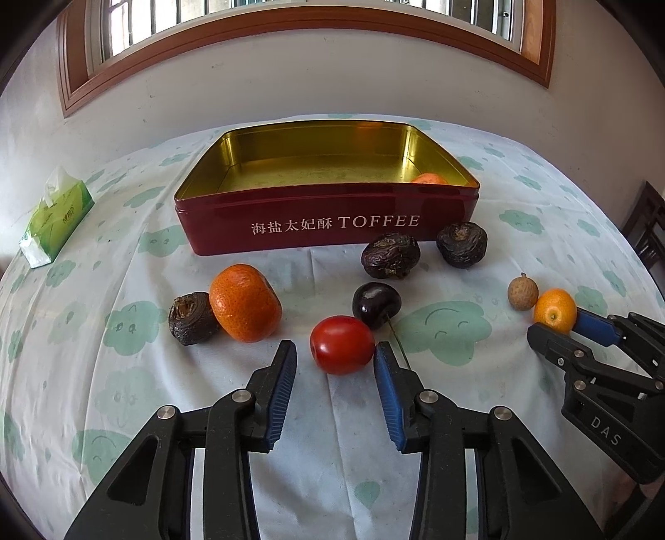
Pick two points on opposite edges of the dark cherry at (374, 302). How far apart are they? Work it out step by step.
Physical size ≈ 2.4 cm
Edge pixels: (358, 288), (391, 317)
Size in the image = √((391 - 358)² + (317 - 288)²) = 44 px
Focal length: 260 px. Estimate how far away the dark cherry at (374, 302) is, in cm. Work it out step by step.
Depth = focal length × physical size / size in the image = 260 × 2.4 / 44 = 14.2 cm
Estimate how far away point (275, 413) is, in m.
0.075
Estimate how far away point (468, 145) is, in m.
0.389
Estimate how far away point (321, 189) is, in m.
0.156
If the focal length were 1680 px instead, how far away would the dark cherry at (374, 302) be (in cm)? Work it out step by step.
Depth = focal length × physical size / size in the image = 1680 × 2.4 / 44 = 91.6 cm
